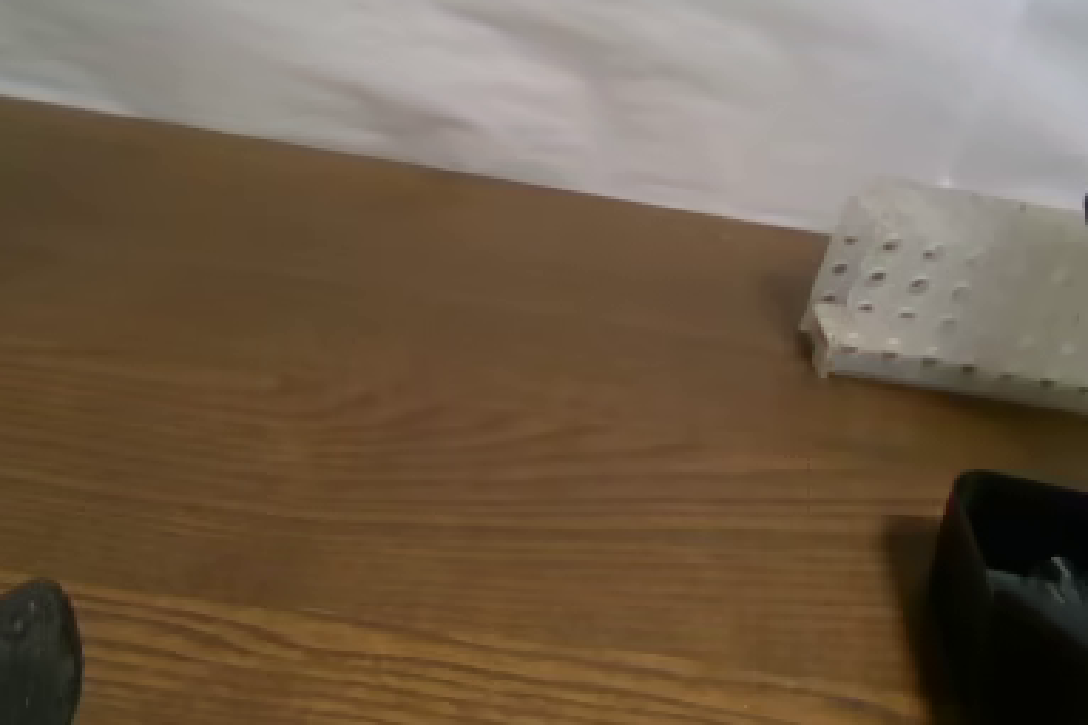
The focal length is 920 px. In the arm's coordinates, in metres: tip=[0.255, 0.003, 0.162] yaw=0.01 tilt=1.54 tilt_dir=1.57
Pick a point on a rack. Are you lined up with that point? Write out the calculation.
Rack: at (1001, 305)
Where the gripper would land if lowered straight down: below the picture
Error right in the picture ≈ 0.245 m
Error up in the picture ≈ 0.353 m
Picture right, in the arm's axes = (cos(yaw), sin(yaw)) = (cos(0.01), sin(0.01)) = (1.000, 0.010)
Picture up, in the arm's axes = (-sin(yaw), cos(yaw)) = (-0.010, 1.000)
Move = error right × picture right + error up × picture up = 0.245 × (1.000, 0.010) + 0.353 × (-0.010, 1.000) = (0.241, 0.355) m
Target = tip + move = (0.255, 0.003) + (0.241, 0.355) = (0.496, 0.358) m
Distance to move = √(0.241² + 0.355²) = 0.429 m
Lined up (within 0.02 m)? 0.429 ≥ 0.02, so no
